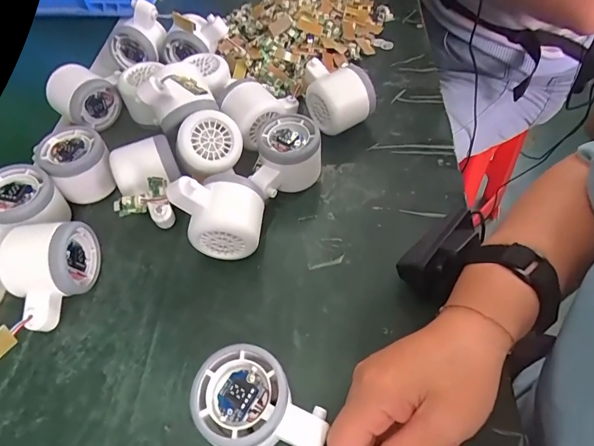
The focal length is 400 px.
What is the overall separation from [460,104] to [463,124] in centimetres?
3.9

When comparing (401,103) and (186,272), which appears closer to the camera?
(186,272)

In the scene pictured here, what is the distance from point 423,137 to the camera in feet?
1.375

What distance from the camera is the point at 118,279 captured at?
34.6 cm

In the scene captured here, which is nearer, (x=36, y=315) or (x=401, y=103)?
(x=36, y=315)

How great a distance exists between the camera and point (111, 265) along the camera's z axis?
356 millimetres

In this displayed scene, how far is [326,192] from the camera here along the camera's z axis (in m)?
0.389

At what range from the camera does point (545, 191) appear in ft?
1.004

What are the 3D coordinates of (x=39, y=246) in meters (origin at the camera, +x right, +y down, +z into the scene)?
(-0.207, 0.019, 0.318)

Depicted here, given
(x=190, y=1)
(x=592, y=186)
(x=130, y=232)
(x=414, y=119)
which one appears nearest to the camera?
(x=592, y=186)

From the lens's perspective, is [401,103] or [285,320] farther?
[401,103]

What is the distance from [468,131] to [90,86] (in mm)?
581

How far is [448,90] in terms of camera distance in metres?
0.712

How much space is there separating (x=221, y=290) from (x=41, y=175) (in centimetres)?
19.1

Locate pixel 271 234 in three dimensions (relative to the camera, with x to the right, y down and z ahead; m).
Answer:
(-0.024, 0.011, 0.363)

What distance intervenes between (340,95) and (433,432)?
11.80 inches

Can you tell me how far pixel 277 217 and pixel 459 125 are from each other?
458 millimetres

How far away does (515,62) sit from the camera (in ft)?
2.224

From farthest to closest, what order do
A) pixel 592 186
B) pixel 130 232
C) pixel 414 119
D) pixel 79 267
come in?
pixel 414 119 > pixel 130 232 > pixel 79 267 > pixel 592 186

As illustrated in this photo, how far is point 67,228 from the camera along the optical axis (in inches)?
12.52

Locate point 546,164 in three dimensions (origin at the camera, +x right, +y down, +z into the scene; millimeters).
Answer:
(619, -145, 982)

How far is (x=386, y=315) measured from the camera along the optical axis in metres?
0.313

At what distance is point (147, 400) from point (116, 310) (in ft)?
0.269
